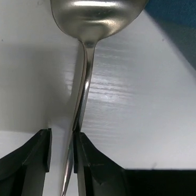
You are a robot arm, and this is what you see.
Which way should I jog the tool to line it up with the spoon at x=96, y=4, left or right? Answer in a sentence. For alignment with the spoon at x=96, y=4, the direction of travel is right.
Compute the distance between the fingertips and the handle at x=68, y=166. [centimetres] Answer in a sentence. The handle at x=68, y=166 lies roughly 3.9 cm from the fingertips.
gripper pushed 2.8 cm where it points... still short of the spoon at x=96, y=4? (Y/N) N
